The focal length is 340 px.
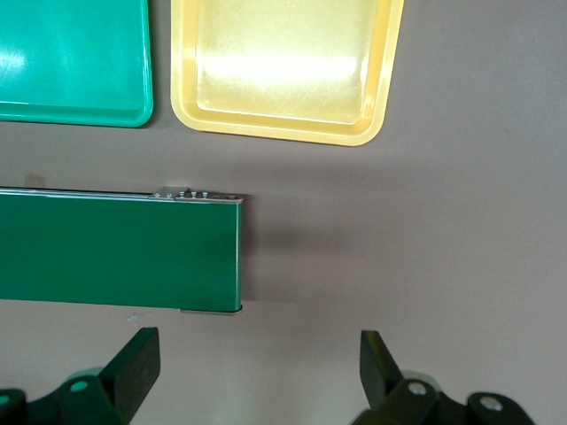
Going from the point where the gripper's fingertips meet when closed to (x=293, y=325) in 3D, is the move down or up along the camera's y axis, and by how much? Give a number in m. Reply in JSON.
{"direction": "down", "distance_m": 0.118}

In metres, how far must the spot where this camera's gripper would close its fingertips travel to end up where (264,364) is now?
0.45

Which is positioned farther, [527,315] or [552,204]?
[527,315]

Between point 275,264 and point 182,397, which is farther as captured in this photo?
point 182,397

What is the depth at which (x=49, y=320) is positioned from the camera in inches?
21.97

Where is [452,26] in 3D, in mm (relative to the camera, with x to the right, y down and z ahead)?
(204, -230, 415)

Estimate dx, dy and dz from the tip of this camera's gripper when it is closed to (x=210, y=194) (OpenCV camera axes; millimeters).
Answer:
(-86, -85, 276)

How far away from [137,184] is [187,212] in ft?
0.38

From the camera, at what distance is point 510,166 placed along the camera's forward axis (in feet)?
1.52

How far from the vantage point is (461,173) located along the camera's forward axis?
1.533 ft

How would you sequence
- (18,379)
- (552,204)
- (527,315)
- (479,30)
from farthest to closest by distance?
1. (18,379)
2. (527,315)
3. (552,204)
4. (479,30)

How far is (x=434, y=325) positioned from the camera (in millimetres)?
538

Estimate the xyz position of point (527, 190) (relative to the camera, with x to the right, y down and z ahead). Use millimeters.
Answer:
(336, -32, 472)

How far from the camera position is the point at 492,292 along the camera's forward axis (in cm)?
51.8

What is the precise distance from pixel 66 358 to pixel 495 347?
28.11 inches

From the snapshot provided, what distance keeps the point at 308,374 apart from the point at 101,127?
19.51 inches

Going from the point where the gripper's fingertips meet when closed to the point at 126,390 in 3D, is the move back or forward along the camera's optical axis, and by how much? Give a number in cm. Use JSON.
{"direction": "back", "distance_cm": 4.5}

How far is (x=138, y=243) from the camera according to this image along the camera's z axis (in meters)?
0.44

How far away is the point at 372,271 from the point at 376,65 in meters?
0.29

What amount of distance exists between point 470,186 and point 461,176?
0.02 m

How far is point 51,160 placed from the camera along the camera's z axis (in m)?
0.48

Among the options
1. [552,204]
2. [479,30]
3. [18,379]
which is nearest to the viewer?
[479,30]

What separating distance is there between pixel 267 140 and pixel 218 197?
10.6 centimetres

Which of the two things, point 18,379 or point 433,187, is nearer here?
point 433,187

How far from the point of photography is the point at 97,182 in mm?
487

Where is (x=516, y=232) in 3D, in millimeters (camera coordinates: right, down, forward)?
(333, 27, 490)

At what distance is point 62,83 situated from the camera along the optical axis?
1.464 feet
